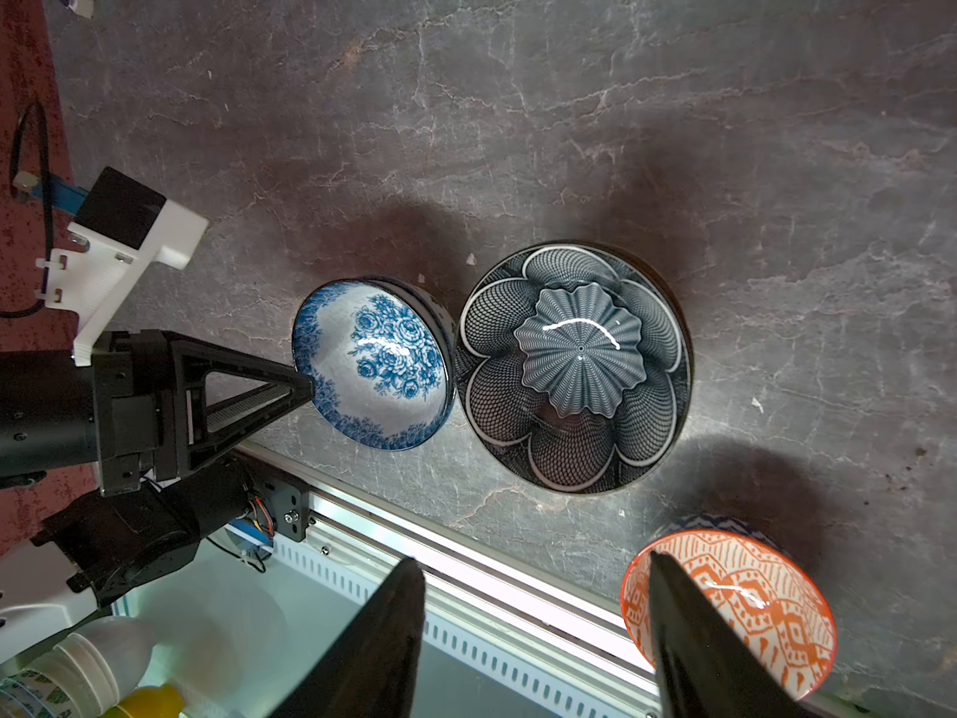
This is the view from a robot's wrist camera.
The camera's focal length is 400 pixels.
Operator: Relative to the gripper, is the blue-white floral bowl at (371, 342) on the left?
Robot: Yes
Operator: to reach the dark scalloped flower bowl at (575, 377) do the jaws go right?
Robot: Yes
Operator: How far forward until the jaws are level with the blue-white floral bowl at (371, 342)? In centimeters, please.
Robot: Approximately 20.1 centimeters
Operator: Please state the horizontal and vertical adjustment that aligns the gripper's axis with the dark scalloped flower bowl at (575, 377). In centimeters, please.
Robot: 2.4 centimeters right; 2.9 centimeters down
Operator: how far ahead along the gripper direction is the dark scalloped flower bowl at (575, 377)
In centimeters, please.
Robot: Approximately 14.0 centimeters
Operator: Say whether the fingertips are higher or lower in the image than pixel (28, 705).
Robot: Higher
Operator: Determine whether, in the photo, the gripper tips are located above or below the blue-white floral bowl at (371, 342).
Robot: Below
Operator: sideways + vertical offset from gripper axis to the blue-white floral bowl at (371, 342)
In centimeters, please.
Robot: 11.7 centimeters left; 3.7 centimeters down
